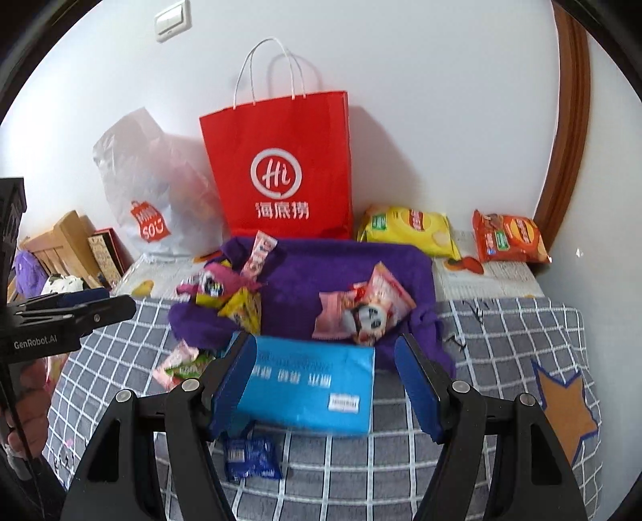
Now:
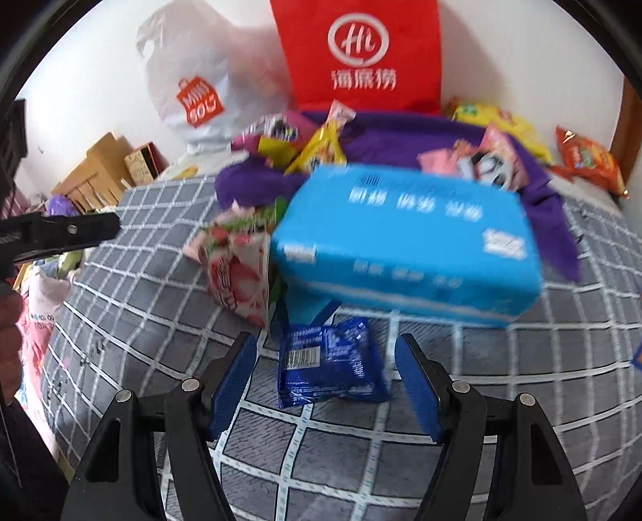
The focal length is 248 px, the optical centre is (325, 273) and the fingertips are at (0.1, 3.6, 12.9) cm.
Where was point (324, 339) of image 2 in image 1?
[245, 446]
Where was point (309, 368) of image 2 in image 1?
[239, 461]
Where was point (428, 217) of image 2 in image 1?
[296, 387]
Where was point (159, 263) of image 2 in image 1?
[136, 379]
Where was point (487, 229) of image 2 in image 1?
[331, 394]
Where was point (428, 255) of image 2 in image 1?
[294, 412]
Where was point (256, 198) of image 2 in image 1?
[198, 342]
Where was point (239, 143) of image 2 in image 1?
[182, 289]
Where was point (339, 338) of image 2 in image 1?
[253, 447]
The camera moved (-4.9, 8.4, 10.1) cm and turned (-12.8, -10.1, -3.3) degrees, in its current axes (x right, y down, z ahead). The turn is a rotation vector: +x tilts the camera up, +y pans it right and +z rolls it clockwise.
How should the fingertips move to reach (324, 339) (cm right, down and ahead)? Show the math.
Match in image 1: (245, 446)
Lens distortion: too large to triangulate
Estimated depth: about 14.0 cm
Right of the camera: about -0.1 cm
Down from the camera: about 3.9 cm
From the fingertips = (right, down, depth) - fingertips = (-0.1, 3.9, 14.0) - (0.1, 3.6, 12.9) = (-0.2, 0.3, 1.1) cm
Between the fingers? maybe
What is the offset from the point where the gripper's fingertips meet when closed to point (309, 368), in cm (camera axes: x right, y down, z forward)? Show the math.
Match in image 1: (239, 461)
Lens distortion: too large to triangulate
Estimated depth: about 13.2 cm
Right of the camera: about -0.9 cm
Down from the camera: about 5.4 cm
From the fingertips = (right, down, depth) - fingertips = (-0.9, 5.4, 13.2) - (0.1, 3.6, 12.9) = (-1.0, 1.8, 0.3) cm
Between the fingers? maybe
